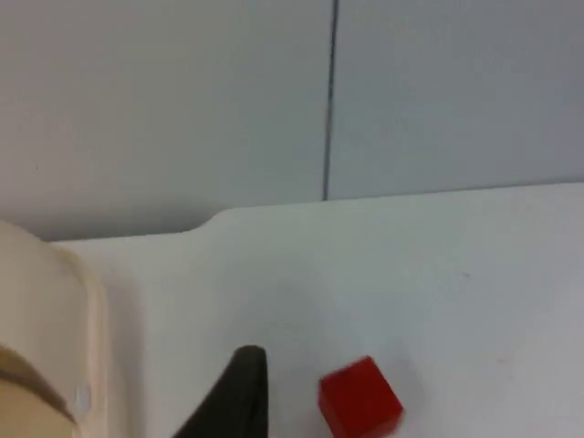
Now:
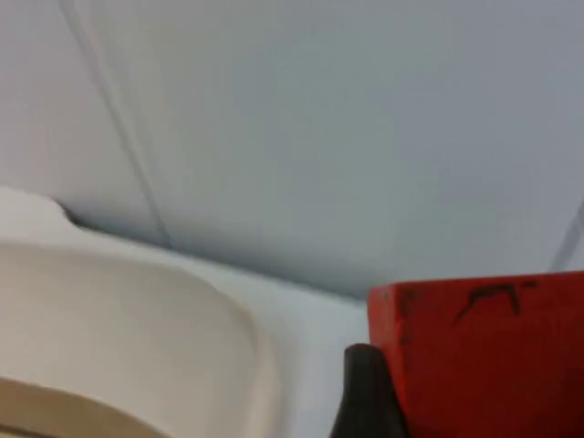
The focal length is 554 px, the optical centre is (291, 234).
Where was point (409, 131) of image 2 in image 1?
[173, 67]
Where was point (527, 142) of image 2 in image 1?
[270, 52]
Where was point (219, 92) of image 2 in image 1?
out of view
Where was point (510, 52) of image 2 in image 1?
out of view
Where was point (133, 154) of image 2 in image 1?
out of view
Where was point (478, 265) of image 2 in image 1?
[275, 179]
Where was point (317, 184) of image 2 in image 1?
[110, 144]
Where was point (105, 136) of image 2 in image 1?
out of view
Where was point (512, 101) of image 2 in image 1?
[244, 17]
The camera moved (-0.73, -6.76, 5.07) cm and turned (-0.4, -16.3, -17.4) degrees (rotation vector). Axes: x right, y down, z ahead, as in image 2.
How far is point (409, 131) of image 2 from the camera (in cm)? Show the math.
Match in image 1: (173, 67)
Lens distortion: small
Corrected for the turn = (173, 67) rotated by (0.4, 16.3, 17.4) degrees = (385, 60)
Shift in y = 60 - 131 = -71 px
Pixels from centre = 60 - 234 = -174 px
Depth = (focal length * move down - pixels from centre * move ahead) / shift = (554 * (-6.76) - (-174) * 5.07) / (-71) = (-3745.04 - (-882.18)) / (-71) = -2862.86 / (-71) = 40.3 cm
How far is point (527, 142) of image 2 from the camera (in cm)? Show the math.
Match in image 1: (270, 52)
Lens distortion: small
Corrected for the turn = (270, 52) rotated by (0.4, 16.3, 17.4) degrees = (488, 66)
Shift in y = 66 - 142 = -76 px
Pixels from centre = 66 - 234 = -168 px
Depth = (focal length * move down - pixels from centre * move ahead) / shift = (554 * (-6.76) - (-168) * 5.07) / (-76) = (-3745.04 - (-851.76)) / (-76) = -2893.28 / (-76) = 38.1 cm
